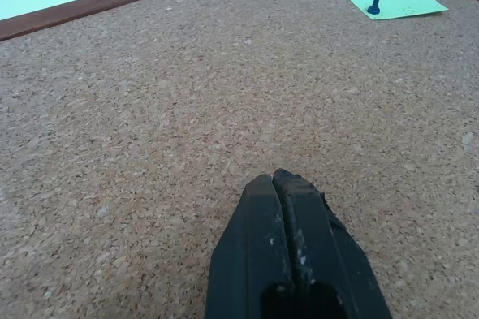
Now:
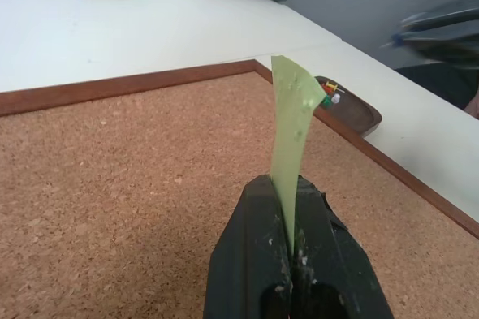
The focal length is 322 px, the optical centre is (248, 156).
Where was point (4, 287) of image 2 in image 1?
[108, 121]
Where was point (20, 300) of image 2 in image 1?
[122, 129]
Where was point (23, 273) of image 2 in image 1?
[121, 112]
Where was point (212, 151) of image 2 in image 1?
[280, 13]
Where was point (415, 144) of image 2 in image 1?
out of view
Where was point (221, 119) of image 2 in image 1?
out of view
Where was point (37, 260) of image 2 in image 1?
[130, 103]
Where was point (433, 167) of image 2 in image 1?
out of view
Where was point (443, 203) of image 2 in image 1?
out of view
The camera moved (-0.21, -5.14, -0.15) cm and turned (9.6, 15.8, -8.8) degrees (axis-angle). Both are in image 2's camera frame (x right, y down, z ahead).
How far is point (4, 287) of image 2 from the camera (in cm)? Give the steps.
Same point in image 1: (108, 121)
Lens distortion: small
With the camera's turn undone = (108, 121) rotated by (-9.6, -15.8, 8.8) degrees = (-8, 142)
Shift in y = 142 − 287 = -145 px
Pixels from centre = 142 − 156 = -14 px
Depth = (focal length × move down − pixels from centre × move ahead) ÷ shift = (322 × (-5.14) − (-14) × (-0.15)) ÷ (-145) = (-1655.08 − 2.1) ÷ (-145) = -1657.18 ÷ (-145) = 11.4 cm
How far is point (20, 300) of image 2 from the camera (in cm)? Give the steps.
Same point in image 1: (122, 129)
Lens distortion: small
With the camera's turn undone = (122, 129) rotated by (-9.6, -15.8, 8.8) degrees = (8, 154)
Shift in y = 154 − 300 = -146 px
Pixels from centre = 154 − 156 = -2 px
Depth = (focal length × move down − pixels from centre × move ahead) ÷ shift = (322 × (-5.14) − (-2) × (-0.15)) ÷ (-146) = (-1655.08 − 0.3) ÷ (-146) = -1655.38 ÷ (-146) = 11.3 cm
